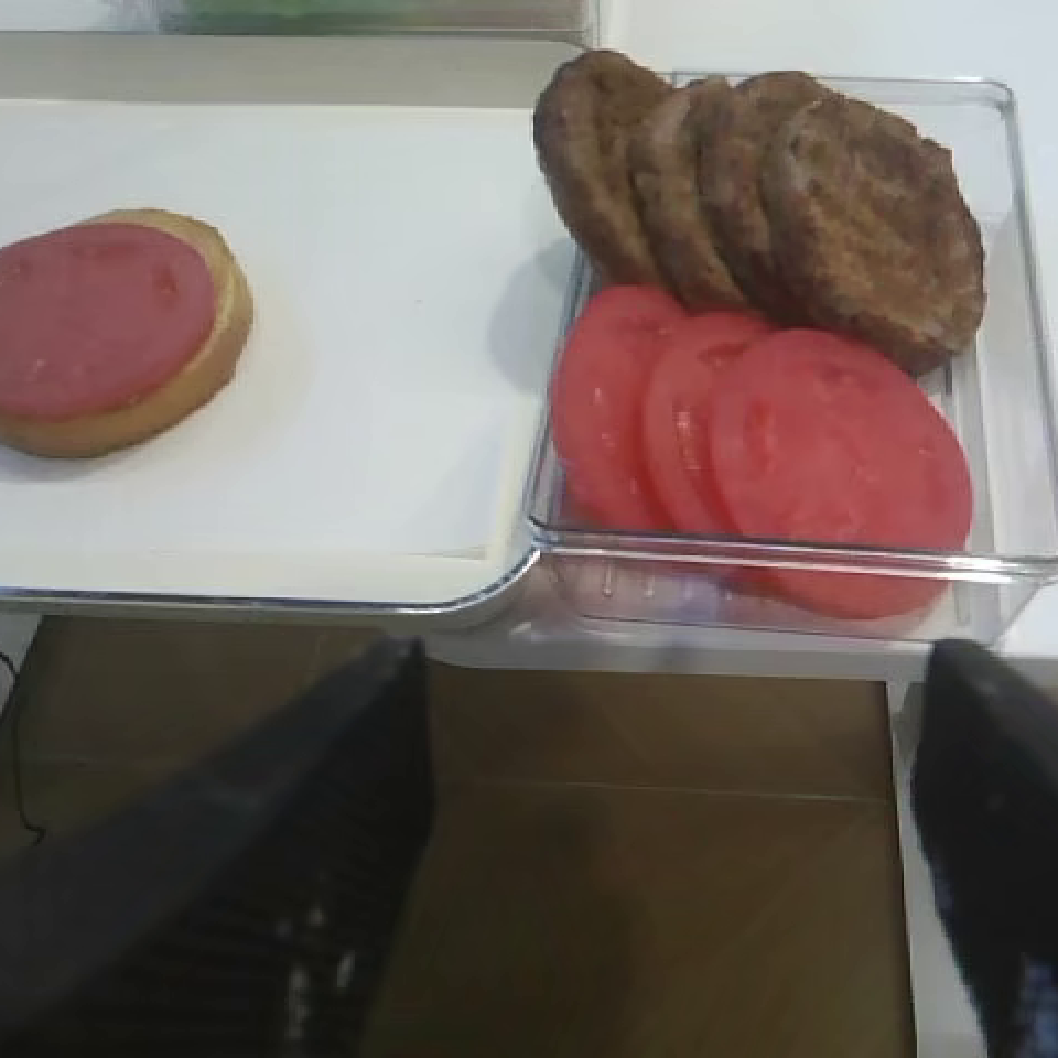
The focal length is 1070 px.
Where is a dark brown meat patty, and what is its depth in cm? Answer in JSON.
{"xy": [664, 142], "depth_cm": 31.9}
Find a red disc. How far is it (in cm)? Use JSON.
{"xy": [87, 314], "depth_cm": 33.4}
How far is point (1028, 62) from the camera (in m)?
0.45
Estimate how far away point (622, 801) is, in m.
1.15
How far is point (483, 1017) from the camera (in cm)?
103.7
